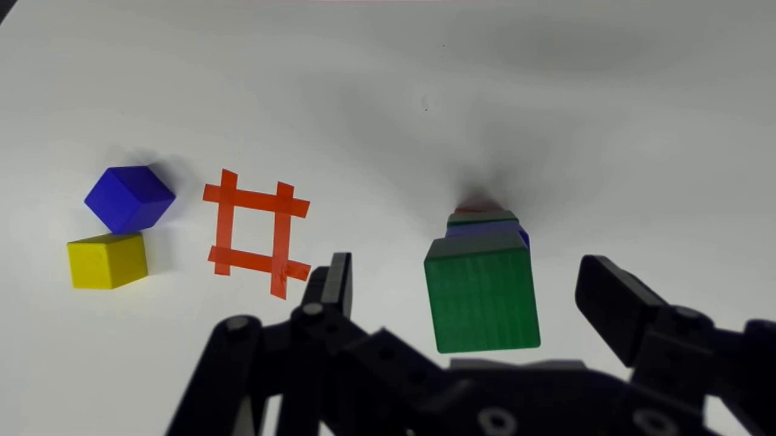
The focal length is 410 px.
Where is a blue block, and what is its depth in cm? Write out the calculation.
Position in the image: (130, 197)
Edge pixels: (104, 172), (153, 224)
Span in the image = √((153 − 104)² + (224 − 172)²) = 71 px
Physical span ≈ 7.1 cm
Depth = focal length × physical span ÷ span in the image = 410 × 7.1 ÷ 71 = 41.0 cm
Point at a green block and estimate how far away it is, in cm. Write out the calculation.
Position in the image: (478, 264)
Edge pixels: (430, 299), (533, 287)
Span in the image = √((533 − 430)² + (299 − 287)²) = 104 px
Physical span ≈ 4.8 cm
Depth = focal length × physical span ÷ span in the image = 410 × 4.8 ÷ 104 = 18.9 cm
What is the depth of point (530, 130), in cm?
37.2
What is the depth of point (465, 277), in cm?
19.7
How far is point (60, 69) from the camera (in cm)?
45.9
